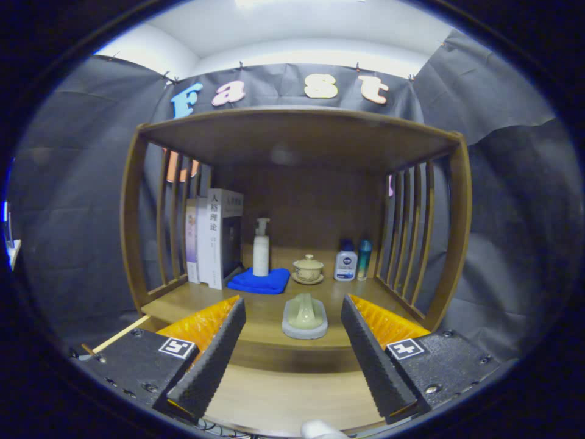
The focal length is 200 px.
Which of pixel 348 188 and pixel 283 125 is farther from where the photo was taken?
pixel 348 188

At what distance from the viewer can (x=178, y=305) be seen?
1.040 ft

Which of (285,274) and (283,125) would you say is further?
(285,274)

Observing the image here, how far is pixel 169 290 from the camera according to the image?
0.363m

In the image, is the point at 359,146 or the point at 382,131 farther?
the point at 359,146

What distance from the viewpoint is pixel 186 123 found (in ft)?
0.811

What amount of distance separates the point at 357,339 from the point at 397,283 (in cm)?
39.4

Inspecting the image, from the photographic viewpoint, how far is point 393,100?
822 millimetres

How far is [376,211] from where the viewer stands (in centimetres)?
55.5

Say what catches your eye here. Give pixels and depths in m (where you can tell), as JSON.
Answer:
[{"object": "folded blue cloth", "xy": [259, 282], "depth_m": 0.455}, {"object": "sponge brush", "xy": [304, 316], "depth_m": 0.271}, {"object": "pulled-out drawer", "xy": [280, 396]}, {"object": "wooden countertop", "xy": [195, 299], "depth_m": 0.358}, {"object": "white pump bottle", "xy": [261, 247], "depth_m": 0.542}, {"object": "top board", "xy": [298, 137], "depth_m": 0.325}]

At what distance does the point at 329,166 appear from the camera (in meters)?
0.522

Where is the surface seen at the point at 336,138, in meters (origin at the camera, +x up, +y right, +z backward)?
(0.164, 0.077, -0.313)

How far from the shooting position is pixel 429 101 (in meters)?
0.662

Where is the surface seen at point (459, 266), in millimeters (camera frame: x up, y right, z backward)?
(-78, 244, -198)

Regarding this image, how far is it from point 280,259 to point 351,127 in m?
0.461

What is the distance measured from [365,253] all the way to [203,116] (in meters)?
0.547

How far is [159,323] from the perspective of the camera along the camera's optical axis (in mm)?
246

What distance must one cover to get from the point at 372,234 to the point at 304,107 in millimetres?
462
